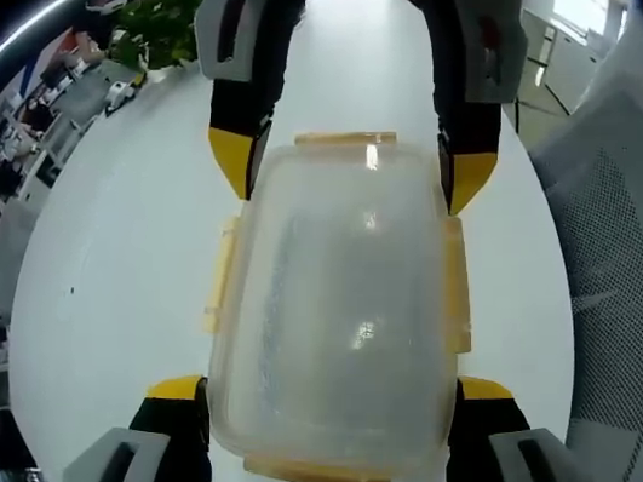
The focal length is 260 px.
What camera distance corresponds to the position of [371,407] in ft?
0.34

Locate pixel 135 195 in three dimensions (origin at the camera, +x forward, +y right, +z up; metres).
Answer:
(0.290, -0.266, 0.069)

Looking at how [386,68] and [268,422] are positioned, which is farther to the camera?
[386,68]

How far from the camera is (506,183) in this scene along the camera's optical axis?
0.19 m

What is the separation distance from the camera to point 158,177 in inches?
11.47

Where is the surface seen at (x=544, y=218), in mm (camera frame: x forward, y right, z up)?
(168, 201, 26)

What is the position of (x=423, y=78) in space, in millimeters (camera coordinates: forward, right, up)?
(286, 136, 232)

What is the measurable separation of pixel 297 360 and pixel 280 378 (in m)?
0.01

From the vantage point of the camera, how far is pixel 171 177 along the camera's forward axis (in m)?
0.28

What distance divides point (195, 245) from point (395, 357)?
0.20m

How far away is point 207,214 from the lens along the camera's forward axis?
0.771 feet

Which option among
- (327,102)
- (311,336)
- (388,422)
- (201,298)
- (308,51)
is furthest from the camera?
(308,51)

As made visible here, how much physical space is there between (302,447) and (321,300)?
80mm

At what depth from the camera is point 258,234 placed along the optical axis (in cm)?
15.7

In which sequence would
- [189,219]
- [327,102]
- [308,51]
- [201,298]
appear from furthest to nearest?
[308,51], [327,102], [189,219], [201,298]

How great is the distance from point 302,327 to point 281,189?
0.09 meters

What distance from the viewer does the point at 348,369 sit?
117 mm

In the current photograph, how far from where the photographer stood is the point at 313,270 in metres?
0.14

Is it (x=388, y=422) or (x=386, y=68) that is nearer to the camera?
(x=388, y=422)

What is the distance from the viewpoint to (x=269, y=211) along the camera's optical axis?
0.532 feet

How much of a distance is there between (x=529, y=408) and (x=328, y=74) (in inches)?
17.58

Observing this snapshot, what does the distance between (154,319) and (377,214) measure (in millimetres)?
215

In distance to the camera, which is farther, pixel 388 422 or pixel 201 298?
pixel 201 298
